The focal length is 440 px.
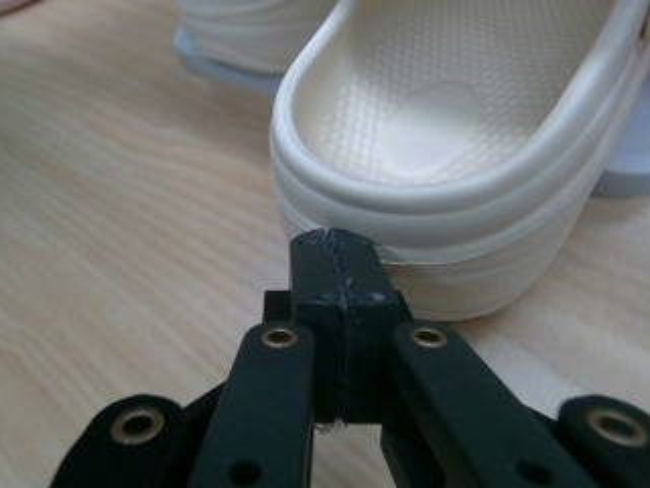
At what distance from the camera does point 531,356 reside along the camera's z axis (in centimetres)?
13.6

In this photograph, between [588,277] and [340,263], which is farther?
[588,277]

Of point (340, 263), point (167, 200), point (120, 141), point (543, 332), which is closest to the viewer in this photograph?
point (340, 263)

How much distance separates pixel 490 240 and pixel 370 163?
0.181 ft

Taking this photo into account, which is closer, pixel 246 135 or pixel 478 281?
pixel 478 281

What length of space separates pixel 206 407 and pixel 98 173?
0.591 feet

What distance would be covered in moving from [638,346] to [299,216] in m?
0.105

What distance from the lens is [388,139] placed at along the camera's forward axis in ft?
0.482

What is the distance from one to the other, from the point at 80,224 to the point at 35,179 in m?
0.048

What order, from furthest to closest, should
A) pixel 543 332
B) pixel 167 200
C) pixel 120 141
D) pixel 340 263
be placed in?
pixel 120 141 → pixel 167 200 → pixel 543 332 → pixel 340 263

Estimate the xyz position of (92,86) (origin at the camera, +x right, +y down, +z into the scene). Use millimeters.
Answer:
(-136, -92, 248)

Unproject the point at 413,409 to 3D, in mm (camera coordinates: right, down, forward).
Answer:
(13, 24, 65)

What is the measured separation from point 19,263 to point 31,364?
5.2 centimetres

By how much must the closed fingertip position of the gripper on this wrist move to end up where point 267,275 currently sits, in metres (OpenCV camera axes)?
(-0.022, 0.005, 0.050)

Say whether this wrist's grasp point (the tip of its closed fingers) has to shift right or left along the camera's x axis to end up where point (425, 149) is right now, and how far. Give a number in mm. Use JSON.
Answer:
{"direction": "right", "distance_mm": 31}

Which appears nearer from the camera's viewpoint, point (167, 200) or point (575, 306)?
point (575, 306)

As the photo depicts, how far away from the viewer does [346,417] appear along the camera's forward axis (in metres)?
0.079

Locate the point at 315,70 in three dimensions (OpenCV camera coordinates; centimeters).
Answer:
(-0.3, -5.3, 13.6)

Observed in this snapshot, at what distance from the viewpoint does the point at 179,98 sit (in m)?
0.228

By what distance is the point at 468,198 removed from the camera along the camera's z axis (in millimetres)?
89

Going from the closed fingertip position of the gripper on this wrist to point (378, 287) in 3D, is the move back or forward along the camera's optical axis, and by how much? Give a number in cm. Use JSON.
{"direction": "back", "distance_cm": 3.2}

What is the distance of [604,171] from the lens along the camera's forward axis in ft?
0.502

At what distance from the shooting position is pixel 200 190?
0.191m

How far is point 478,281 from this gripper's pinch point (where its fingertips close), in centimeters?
3.6

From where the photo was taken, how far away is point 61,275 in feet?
0.582

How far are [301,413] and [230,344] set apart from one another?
0.331 ft

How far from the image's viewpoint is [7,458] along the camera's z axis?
140 mm
